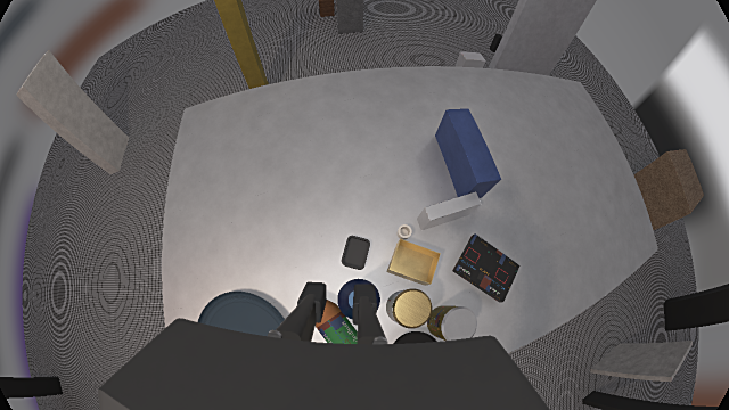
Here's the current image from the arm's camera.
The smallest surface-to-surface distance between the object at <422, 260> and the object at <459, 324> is 5.6 centimeters.
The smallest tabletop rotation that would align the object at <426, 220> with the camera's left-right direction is 17°.
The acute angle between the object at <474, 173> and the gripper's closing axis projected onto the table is 78°.
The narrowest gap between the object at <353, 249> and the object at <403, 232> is 6.6 centimeters.
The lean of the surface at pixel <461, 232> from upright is 90°.
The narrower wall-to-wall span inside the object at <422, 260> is 6.7 centimeters.
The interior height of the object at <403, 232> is 1.8 centimeters.
